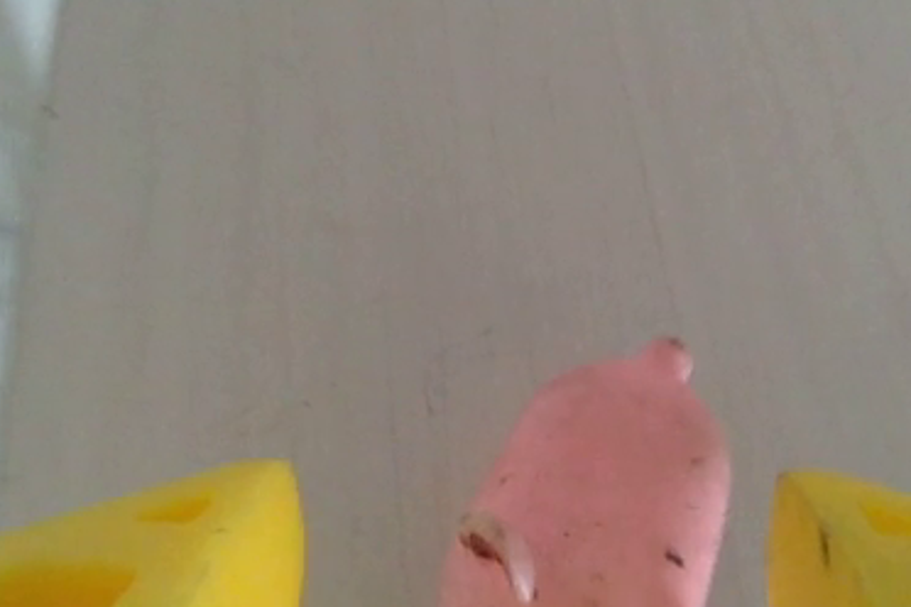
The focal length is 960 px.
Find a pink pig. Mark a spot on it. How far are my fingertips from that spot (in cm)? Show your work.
Where the fingertips would meet: at (540, 517), depth: about 9.5 cm
Pink pig: at (588, 586), depth: about 10.4 cm
Forward = object depth - fingertip depth = 10.4 - 9.5 = 0.9 cm
Right of the fingertips: about 0.5 cm
Down from the fingertips: about 1.0 cm
Total distance = sqrt(forward^2 + right^2 + down^2) = sqrt(0.9^2 + 0.5^2 + 1.0^2) = 1.4 cm
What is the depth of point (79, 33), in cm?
15.5
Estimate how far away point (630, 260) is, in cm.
15.6
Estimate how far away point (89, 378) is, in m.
0.13
